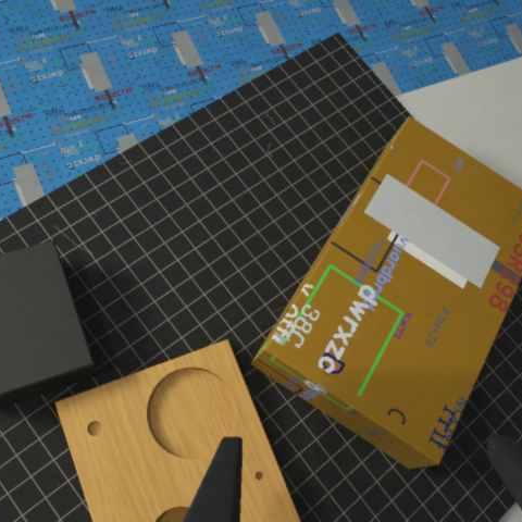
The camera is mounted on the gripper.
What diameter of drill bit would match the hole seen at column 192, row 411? roughly 4.5 cm
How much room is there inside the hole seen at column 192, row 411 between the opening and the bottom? roughly 0.6 cm
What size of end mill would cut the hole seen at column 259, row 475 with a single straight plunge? roughly 0.4 cm
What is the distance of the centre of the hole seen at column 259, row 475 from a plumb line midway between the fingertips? roughly 1.6 cm
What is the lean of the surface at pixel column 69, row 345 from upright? roughly 90°
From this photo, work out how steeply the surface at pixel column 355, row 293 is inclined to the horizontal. roughly 0°
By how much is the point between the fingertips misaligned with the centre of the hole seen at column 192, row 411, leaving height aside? roughly 3.7 cm
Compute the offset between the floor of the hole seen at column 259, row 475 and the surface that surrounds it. roughly 0.4 cm
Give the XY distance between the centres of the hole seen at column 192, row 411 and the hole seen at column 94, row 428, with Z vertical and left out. roughly 4.7 cm
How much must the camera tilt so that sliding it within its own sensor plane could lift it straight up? roughly 66°
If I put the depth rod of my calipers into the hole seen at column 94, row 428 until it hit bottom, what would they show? roughly 0.3 cm
